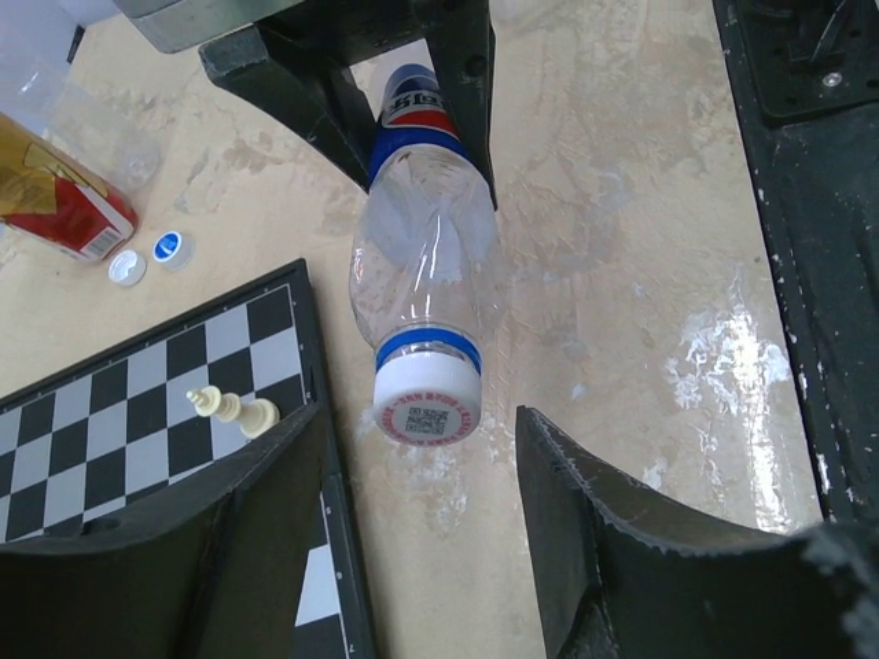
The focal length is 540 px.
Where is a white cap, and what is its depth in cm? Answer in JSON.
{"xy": [429, 391], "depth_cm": 13.7}
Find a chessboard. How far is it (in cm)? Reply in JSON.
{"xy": [107, 431], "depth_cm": 37.9}
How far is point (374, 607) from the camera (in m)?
0.293
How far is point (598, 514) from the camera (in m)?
0.078
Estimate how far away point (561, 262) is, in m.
0.336
